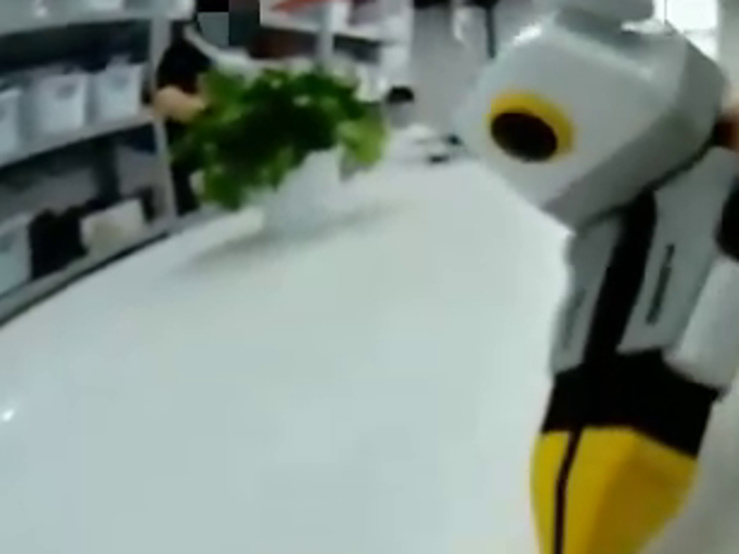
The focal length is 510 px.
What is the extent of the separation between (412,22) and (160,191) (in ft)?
11.49

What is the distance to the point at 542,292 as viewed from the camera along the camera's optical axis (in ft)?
1.29

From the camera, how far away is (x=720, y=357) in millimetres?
101

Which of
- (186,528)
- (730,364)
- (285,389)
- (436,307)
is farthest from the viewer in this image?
(436,307)

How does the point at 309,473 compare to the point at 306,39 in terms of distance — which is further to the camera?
the point at 306,39

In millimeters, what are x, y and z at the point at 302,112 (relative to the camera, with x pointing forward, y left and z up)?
(752, 115, 249)

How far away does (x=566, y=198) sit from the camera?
0.538 feet

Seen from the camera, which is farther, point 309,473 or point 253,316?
point 253,316

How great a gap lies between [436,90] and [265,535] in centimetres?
538.9

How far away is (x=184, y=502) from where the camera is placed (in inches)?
8.89

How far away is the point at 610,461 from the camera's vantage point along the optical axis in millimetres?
105

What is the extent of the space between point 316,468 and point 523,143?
0.549ft

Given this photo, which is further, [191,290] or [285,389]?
[191,290]

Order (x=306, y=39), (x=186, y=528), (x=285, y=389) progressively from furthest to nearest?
(x=306, y=39)
(x=285, y=389)
(x=186, y=528)

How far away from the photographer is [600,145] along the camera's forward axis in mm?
137

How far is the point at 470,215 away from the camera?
0.77m

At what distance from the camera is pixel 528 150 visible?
0.15 meters

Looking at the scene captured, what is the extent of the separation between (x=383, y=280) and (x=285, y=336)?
0.13 meters

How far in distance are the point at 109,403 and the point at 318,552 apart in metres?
0.27

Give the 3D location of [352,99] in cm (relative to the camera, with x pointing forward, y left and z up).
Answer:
(79.9, 4.3, 28.4)

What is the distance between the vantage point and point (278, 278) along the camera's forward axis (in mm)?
601

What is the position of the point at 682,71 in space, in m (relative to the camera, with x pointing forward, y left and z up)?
(0.120, -0.082, 0.065)

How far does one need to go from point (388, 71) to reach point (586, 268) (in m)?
4.60
